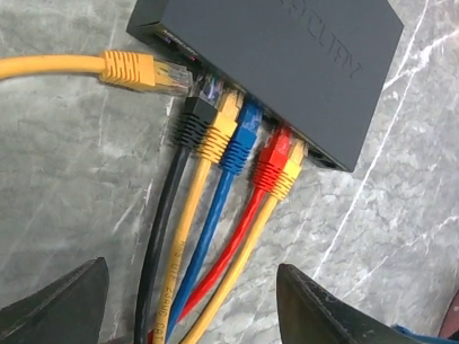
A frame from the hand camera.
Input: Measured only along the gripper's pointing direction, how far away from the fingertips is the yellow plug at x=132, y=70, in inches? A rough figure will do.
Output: Only counting the approach direction, the yellow plug at x=132, y=70 is forward of the fingertip plane by 3 in.
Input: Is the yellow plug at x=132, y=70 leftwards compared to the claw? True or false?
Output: true
